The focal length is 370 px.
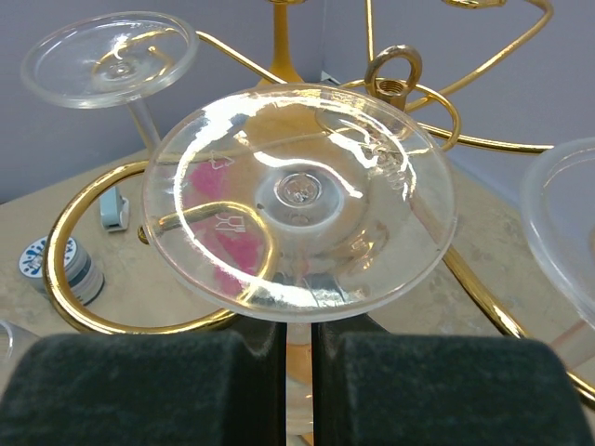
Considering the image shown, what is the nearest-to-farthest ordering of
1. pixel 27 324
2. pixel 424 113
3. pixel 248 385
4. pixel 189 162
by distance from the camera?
pixel 248 385 < pixel 189 162 < pixel 27 324 < pixel 424 113

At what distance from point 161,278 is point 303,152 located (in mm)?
424

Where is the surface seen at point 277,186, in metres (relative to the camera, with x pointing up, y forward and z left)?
(0.009, 0.083, 0.006)

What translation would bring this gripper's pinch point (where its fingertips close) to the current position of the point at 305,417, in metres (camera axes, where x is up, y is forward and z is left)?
(-0.162, 0.191, -0.003)

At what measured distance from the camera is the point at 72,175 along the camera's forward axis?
0.623m

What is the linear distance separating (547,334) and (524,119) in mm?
294

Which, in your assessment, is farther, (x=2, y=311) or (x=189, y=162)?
(x=2, y=311)

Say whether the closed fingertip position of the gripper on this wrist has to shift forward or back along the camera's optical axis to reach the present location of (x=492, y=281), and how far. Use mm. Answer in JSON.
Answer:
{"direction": "forward", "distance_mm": 317}

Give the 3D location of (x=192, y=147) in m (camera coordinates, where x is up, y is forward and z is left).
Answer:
(0.018, 0.082, 0.025)

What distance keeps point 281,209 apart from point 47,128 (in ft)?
2.088

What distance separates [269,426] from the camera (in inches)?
2.44

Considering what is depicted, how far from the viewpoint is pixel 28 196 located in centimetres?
55.5

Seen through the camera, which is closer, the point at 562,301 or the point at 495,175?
the point at 562,301

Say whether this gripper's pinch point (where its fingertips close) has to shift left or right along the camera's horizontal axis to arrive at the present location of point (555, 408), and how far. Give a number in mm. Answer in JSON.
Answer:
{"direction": "right", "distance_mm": 23}

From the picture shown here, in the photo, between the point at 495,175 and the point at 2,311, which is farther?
the point at 495,175

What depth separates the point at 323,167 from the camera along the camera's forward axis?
0.086 metres

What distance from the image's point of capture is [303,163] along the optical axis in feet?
0.284

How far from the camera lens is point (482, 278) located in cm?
46.8

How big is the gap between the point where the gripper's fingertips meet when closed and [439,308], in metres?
0.345

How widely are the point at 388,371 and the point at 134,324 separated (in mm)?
452

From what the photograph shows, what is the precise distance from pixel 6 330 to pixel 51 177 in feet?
1.526

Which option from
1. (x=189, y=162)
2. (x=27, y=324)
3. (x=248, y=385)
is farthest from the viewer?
(x=27, y=324)

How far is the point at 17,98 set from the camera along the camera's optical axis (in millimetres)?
511

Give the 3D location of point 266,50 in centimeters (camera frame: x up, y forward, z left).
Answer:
(34.5, 70.6, 7.3)

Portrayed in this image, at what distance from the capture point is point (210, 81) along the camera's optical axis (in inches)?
26.36

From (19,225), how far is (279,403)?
1.996 feet

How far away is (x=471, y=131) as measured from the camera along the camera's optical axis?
1.933ft
